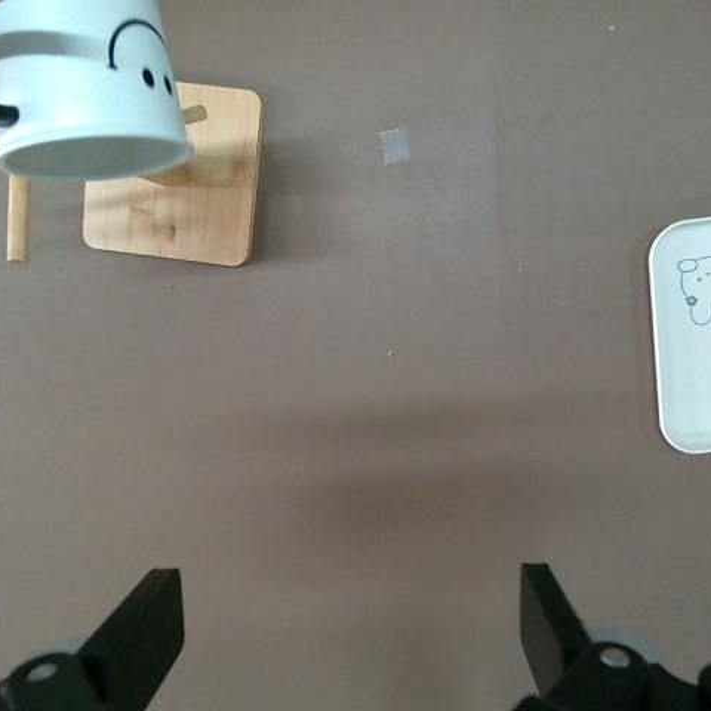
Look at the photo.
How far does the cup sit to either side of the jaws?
13.0 cm to the left.
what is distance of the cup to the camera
Approx. 25.2 cm.
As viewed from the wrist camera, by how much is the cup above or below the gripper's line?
18.2 cm up.
